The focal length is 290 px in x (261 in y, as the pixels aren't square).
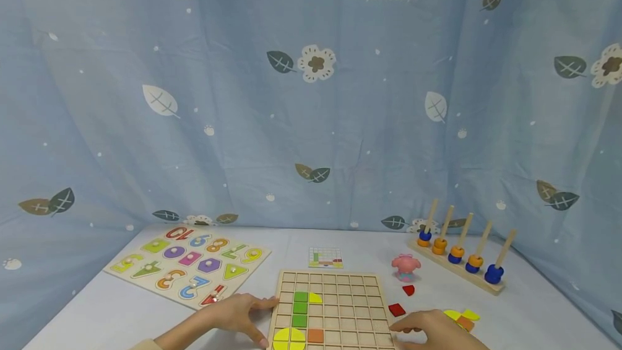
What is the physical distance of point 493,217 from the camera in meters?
0.760

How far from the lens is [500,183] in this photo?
724mm

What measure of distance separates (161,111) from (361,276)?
597 millimetres

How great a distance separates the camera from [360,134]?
68.9 cm

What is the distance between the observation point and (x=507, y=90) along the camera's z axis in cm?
66.6

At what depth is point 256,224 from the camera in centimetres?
80.4

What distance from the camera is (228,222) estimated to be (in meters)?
0.787

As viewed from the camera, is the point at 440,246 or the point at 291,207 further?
the point at 291,207

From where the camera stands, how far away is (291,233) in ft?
2.559

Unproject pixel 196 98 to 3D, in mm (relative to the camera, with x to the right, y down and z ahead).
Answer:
(-253, -187, 639)

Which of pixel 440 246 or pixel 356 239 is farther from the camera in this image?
pixel 356 239

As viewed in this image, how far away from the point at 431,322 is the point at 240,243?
0.474 m

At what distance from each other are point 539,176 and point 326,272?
52.9cm

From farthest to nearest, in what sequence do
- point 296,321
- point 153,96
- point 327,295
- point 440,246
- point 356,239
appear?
point 356,239 → point 440,246 → point 153,96 → point 327,295 → point 296,321

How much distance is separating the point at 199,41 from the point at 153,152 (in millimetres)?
285

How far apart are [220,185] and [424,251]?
542mm

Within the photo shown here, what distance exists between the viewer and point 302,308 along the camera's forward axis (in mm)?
528

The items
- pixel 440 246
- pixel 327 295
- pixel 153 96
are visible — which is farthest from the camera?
pixel 440 246

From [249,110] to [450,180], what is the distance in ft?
1.775

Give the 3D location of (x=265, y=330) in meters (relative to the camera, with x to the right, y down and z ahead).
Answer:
(-0.078, 0.299, 0.480)

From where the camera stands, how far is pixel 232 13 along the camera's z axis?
588mm

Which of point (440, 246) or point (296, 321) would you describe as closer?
point (296, 321)

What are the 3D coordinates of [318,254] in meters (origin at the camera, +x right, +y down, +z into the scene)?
(0.019, 0.216, 0.695)
